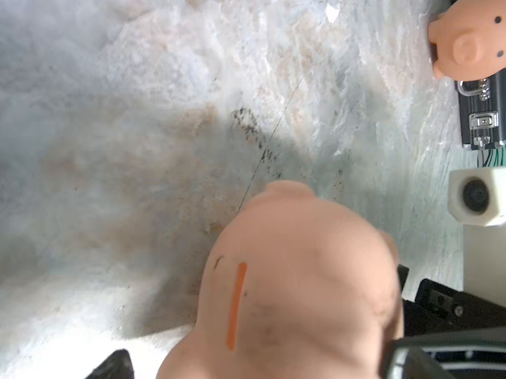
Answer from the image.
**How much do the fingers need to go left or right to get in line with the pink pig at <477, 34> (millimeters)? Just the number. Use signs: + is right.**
260

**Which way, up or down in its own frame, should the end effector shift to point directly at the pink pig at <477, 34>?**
up

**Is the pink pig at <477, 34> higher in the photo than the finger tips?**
yes

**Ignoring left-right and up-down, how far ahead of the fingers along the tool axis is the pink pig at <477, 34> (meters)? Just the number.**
0.341

